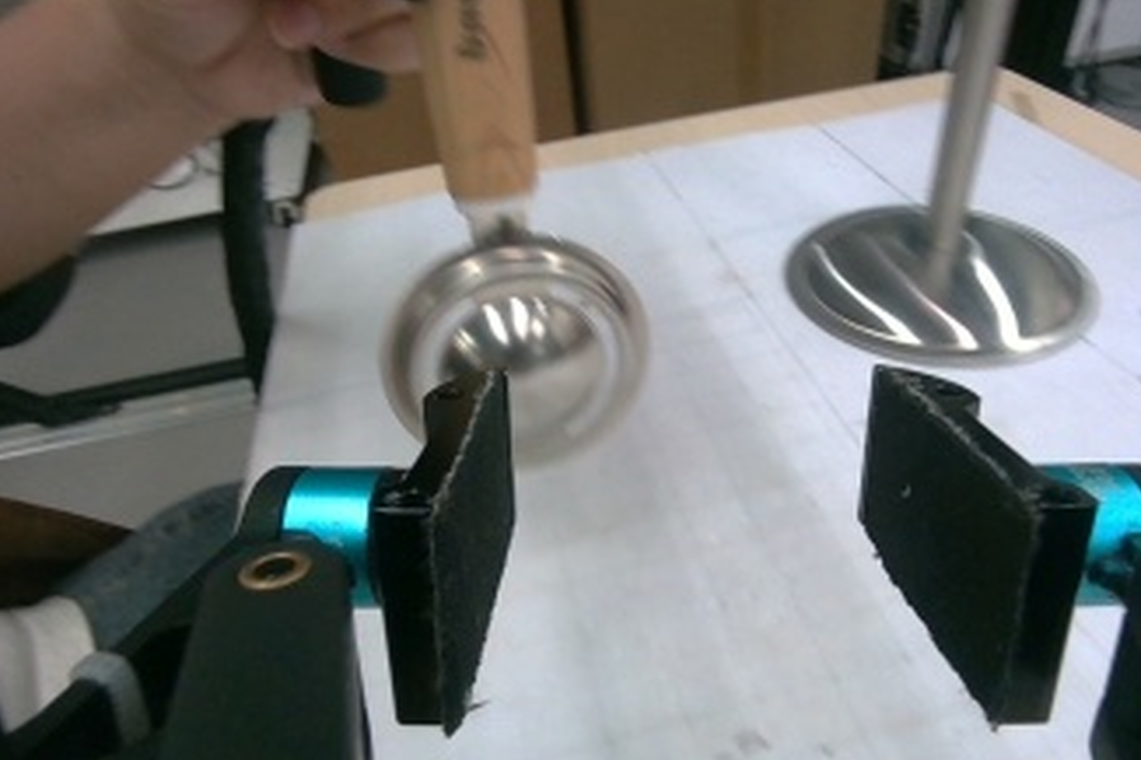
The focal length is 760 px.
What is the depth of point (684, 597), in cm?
25.9
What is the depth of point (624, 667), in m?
0.24
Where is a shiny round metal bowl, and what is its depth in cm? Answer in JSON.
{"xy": [526, 309], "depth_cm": 19.4}
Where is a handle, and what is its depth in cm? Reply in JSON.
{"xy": [467, 110], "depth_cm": 15.9}
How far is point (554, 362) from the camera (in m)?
0.20
